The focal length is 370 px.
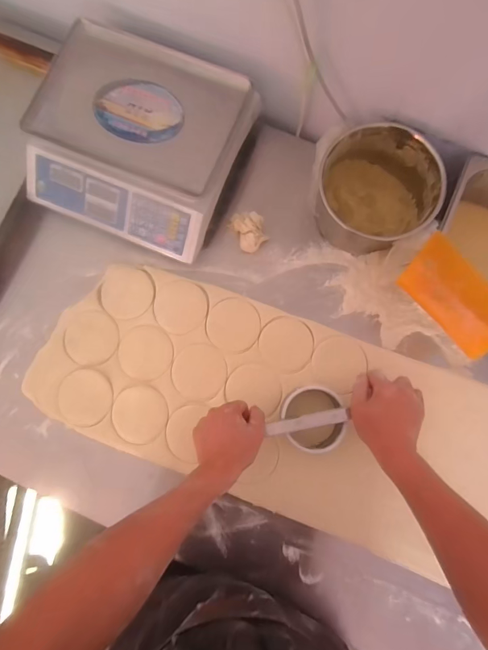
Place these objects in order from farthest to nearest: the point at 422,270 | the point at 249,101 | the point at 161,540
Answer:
the point at 249,101, the point at 422,270, the point at 161,540

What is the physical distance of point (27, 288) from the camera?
2.308ft

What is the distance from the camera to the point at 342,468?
651 millimetres

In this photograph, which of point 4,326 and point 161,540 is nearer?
point 161,540

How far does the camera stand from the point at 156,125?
0.616 m

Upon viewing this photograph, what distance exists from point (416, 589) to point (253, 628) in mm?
333

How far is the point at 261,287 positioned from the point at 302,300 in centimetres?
8.1

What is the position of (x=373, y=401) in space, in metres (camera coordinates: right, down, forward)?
(0.191, 0.112, 0.542)

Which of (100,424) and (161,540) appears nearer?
(161,540)

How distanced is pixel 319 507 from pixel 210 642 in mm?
284

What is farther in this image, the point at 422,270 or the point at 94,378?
the point at 94,378

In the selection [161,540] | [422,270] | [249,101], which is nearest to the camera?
[161,540]

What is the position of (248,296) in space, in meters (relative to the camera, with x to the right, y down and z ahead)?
(0.009, -0.052, 0.684)

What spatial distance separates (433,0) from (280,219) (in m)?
0.401

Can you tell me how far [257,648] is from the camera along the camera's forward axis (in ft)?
1.283

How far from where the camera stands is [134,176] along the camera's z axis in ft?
2.015

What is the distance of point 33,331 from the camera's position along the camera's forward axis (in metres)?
0.685

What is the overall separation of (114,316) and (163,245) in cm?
15.7

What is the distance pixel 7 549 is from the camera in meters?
1.445

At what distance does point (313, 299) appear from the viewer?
68.8cm

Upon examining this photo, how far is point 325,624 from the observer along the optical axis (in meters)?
0.601

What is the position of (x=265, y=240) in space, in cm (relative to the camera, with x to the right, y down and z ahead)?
(4.0, -15.7, 67.9)

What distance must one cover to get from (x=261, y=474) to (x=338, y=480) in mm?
137
